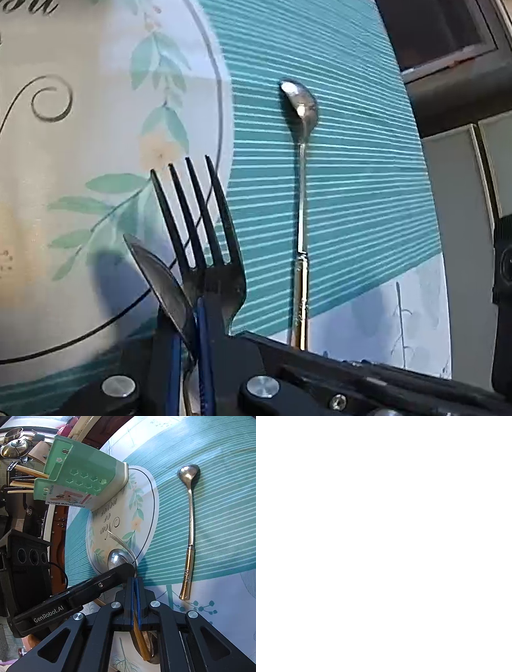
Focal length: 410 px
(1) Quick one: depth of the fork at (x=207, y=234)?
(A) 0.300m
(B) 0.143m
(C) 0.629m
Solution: B
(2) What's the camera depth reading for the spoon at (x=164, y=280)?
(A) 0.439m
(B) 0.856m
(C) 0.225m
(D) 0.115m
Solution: D
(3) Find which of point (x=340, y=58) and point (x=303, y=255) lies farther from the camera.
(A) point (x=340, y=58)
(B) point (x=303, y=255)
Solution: A
